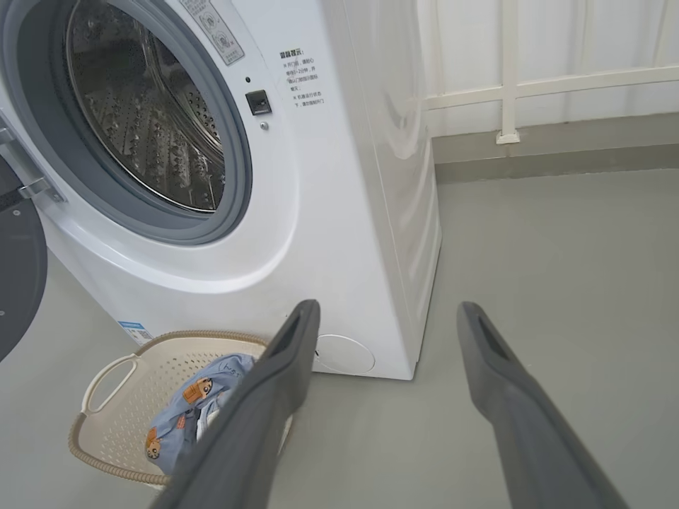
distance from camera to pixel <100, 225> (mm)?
It's roughly 549 mm from the lens.
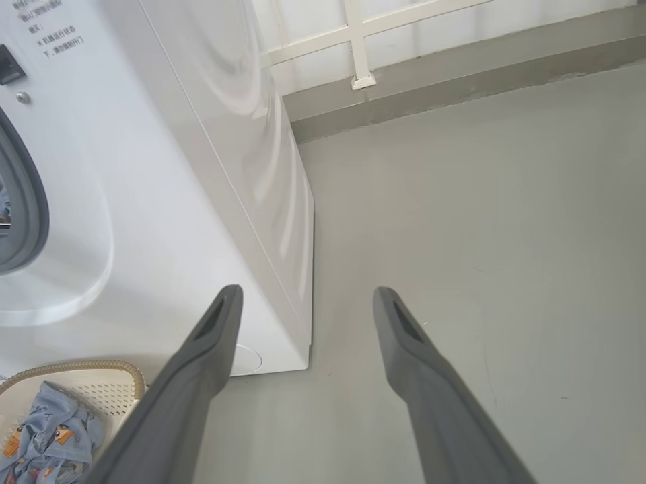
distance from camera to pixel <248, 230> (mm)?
It's roughly 335 mm from the lens.
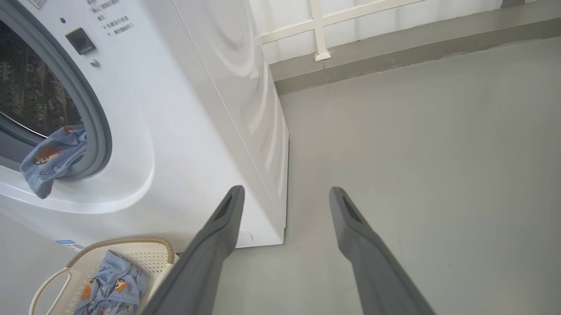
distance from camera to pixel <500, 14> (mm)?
It's roughly 783 mm from the lens.
